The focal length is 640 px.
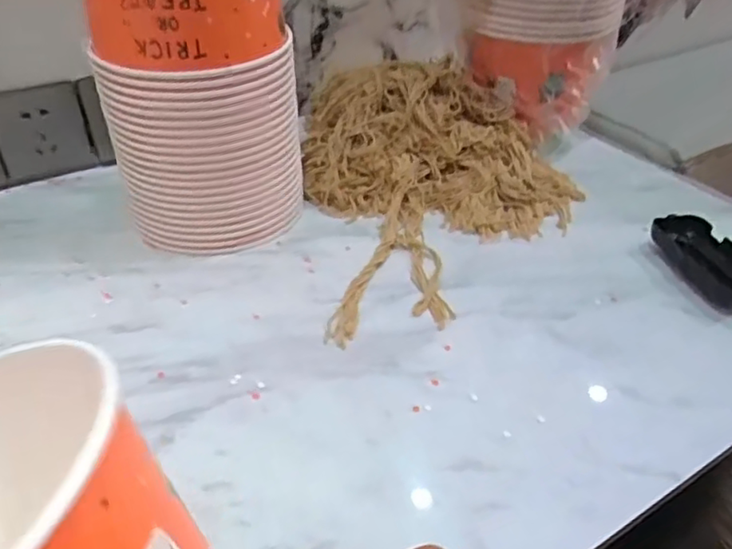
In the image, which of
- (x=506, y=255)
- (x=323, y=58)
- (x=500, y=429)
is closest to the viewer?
(x=500, y=429)

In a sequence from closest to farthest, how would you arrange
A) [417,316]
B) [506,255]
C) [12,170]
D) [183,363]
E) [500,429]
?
[500,429] → [183,363] → [417,316] → [506,255] → [12,170]

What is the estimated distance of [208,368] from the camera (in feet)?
1.523

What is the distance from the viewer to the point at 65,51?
637 mm

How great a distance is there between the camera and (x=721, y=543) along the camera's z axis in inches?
18.28

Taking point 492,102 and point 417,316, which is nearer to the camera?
point 417,316

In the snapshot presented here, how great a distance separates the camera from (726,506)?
1.500ft

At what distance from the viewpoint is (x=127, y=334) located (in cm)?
48.6

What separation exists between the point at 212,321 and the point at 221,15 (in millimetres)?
229

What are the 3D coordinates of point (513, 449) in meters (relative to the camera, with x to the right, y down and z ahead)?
(0.095, 0.112, 0.409)

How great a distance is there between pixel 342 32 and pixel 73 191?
36.1 centimetres

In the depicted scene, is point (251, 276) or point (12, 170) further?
point (12, 170)

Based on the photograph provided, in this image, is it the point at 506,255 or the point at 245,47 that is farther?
the point at 506,255

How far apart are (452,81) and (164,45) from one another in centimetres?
32.0

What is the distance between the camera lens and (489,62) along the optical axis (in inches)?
26.29

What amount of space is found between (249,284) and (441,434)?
0.214 m

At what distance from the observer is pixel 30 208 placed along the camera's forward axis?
0.639 meters

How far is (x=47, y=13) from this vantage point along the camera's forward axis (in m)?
0.615

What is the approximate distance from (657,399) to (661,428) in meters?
0.024

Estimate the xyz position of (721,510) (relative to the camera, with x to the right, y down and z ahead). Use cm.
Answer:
(25.8, 17.1, 46.1)

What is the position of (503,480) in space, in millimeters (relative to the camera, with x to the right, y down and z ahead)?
(84, 126, 390)

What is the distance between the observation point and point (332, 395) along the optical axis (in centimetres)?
44.7

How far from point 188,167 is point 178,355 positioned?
156mm
